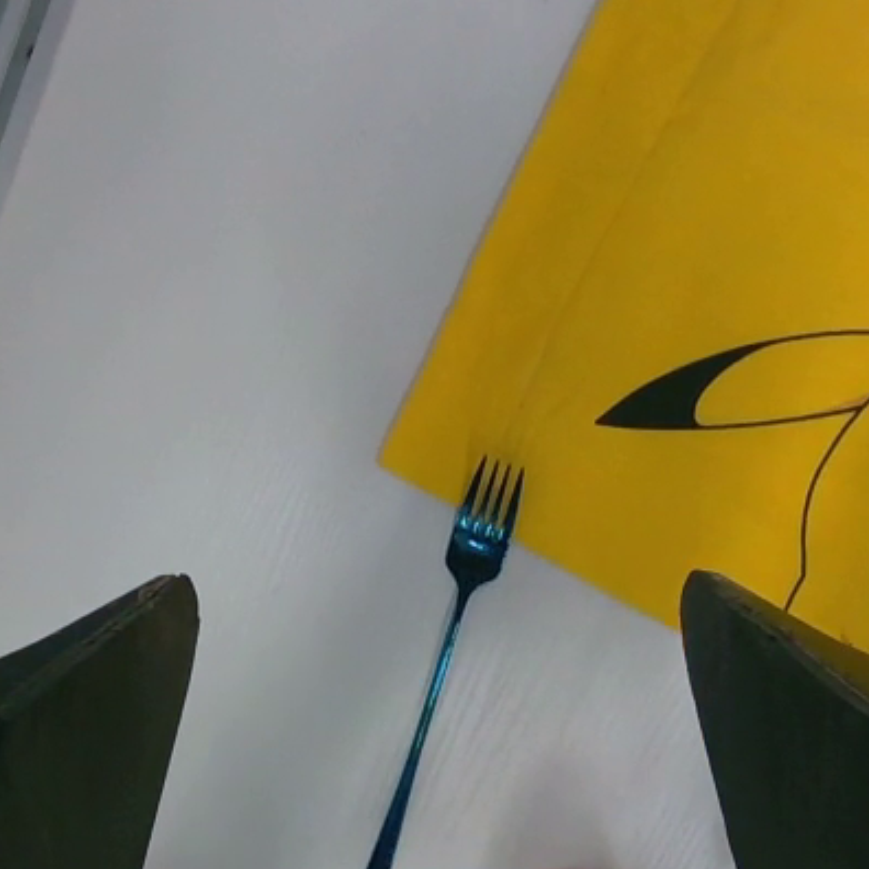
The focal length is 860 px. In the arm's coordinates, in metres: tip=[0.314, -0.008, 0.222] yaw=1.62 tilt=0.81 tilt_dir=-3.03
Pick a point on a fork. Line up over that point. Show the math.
Fork: pixel (486, 523)
Spot straight below the gripper: (477, 501)
Offset right in the picture ≈ 0.004 m
Offset up in the picture ≈ -0.009 m
Picture right, in the arm's axes = (cos(yaw), sin(yaw)) = (cos(1.62), sin(1.62)) = (-0.049, 0.999)
Picture up, in the arm's axes = (-sin(yaw), cos(yaw)) = (-0.999, -0.049)
Move = offset right × picture right + offset up × picture up = 0.004 × (-0.049, 0.999) + (-0.009) × (-0.999, -0.049) = (0.009, 0.004) m
Target = tip + move = (0.314, -0.008) + (0.009, 0.004) = (0.323, -0.004) m
Length of the move = √(0.009² + 0.004²) = 0.010 m
Lined up before moving (within 0.02 m)? 0.010 < 0.02, so yes
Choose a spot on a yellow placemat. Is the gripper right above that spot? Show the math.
Yellow placemat: pixel (797, 172)
Spot straight below the gripper: (477, 501)
Offset right in the picture ≈ 0.123 m
Offset up in the picture ≈ 0.126 m
Picture right, in the arm's axes = (cos(yaw), sin(yaw)) = (cos(1.62), sin(1.62)) = (-0.049, 0.999)
Picture up, in the arm's axes = (-sin(yaw), cos(yaw)) = (-0.999, -0.049)
Move = offset right × picture right + offset up × picture up = 0.123 × (-0.049, 0.999) + 0.126 × (-0.999, -0.049) = (-0.132, 0.117) m
Target = tip + move = (0.314, -0.008) + (-0.132, 0.117) = (0.182, 0.109) m
Length of the move = √((-0.132)² + 0.117²) = 0.176 m
Lined up (within 0.02 m)? 0.176 ≥ 0.02, so no
